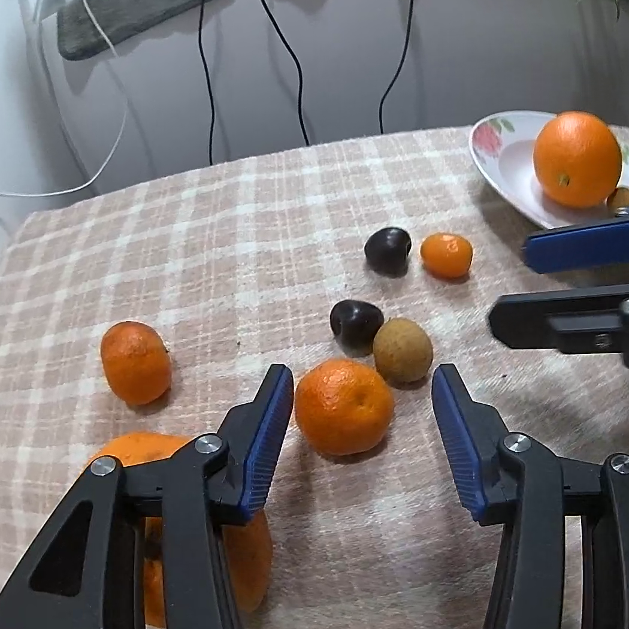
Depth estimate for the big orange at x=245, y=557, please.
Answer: 8.0 centimeters
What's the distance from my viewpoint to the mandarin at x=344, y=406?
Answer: 12.0 centimeters
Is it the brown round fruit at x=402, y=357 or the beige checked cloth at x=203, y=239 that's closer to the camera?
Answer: the brown round fruit
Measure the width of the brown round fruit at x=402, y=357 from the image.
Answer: 2.5 centimeters
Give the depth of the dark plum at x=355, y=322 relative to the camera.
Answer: 15.8 centimeters
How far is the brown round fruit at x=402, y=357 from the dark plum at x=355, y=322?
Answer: 2.6 centimeters
